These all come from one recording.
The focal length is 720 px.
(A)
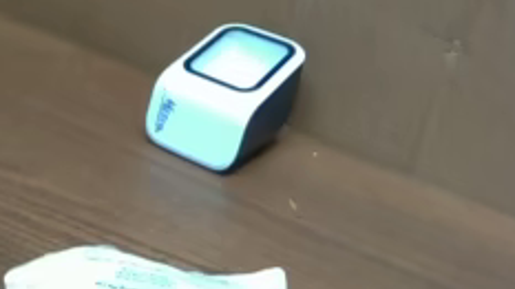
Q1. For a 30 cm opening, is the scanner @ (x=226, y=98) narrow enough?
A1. Yes

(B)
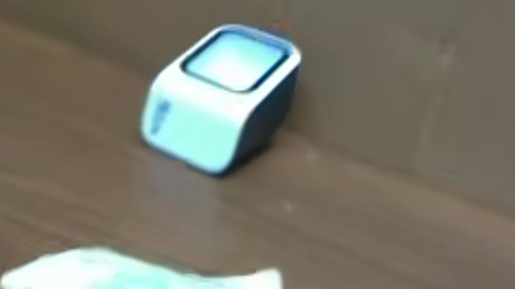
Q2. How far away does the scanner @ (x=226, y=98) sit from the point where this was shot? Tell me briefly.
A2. It's 56.7 cm away.

